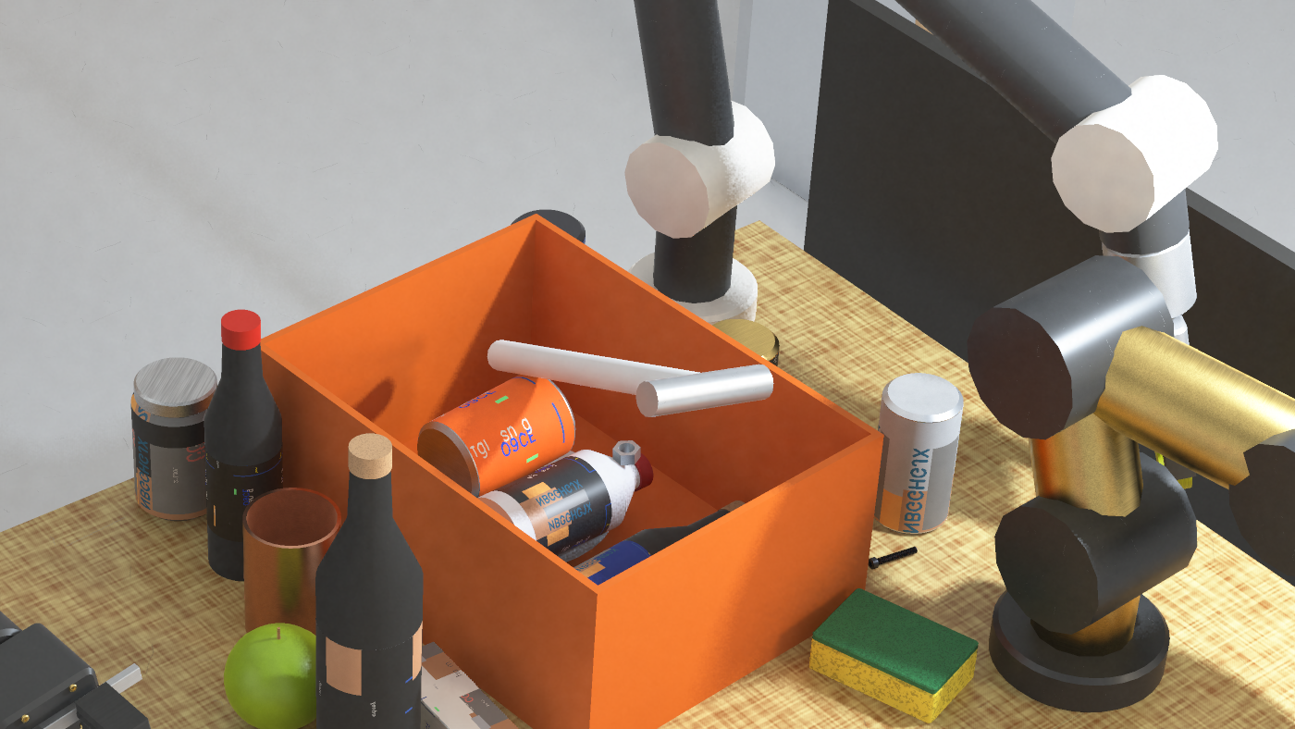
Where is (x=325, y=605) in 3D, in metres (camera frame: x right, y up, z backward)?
(-0.226, -0.169, -2.257)

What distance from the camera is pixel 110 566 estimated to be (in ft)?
8.390

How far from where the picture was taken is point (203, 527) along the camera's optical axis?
2.604 meters

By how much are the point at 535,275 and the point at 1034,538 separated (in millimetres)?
528

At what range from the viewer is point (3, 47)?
4460 millimetres

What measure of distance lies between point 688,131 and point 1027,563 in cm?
52.8

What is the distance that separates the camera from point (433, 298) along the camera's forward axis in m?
2.645

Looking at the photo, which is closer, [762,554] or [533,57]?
[762,554]

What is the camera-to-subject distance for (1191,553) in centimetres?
246.9

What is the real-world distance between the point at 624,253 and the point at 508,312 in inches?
55.41

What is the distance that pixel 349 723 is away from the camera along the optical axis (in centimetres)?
230.5

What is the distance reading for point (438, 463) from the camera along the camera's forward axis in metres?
2.538

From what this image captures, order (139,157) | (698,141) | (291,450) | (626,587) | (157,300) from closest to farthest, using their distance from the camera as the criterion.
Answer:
(626,587) → (291,450) → (698,141) → (157,300) → (139,157)

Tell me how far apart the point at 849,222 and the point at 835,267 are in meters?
0.059

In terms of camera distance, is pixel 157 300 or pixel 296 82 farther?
pixel 296 82

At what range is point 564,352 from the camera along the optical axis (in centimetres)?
252.6

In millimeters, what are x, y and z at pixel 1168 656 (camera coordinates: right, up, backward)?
(411, -230, -2539)
